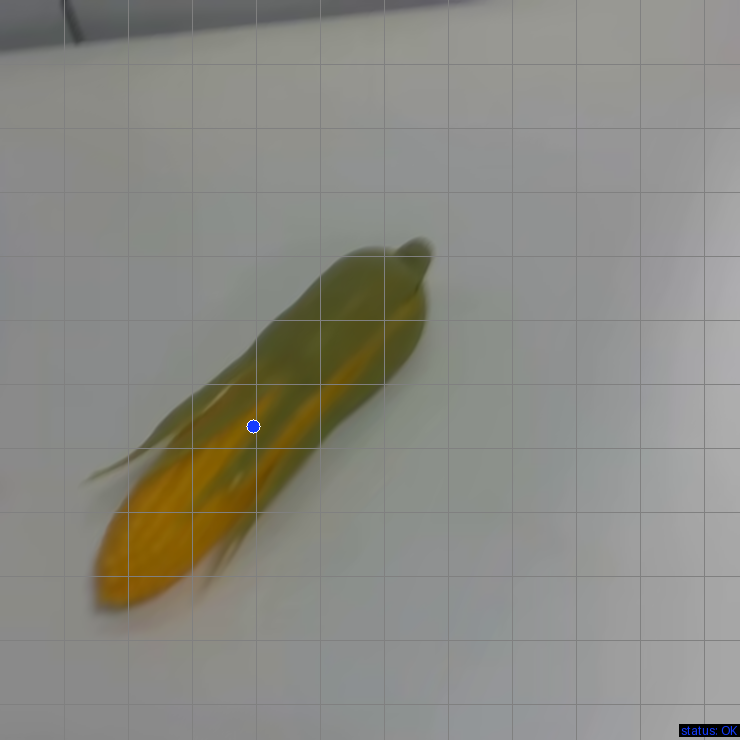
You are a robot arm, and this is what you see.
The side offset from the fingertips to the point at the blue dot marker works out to 2 inches left.
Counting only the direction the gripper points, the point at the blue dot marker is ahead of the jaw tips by 11 inches.
